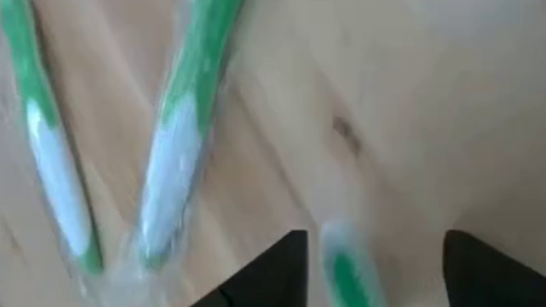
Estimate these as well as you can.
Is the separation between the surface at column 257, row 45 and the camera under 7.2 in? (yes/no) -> yes
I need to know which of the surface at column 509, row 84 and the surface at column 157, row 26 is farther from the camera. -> the surface at column 157, row 26
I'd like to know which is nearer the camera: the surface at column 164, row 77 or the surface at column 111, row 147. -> the surface at column 164, row 77
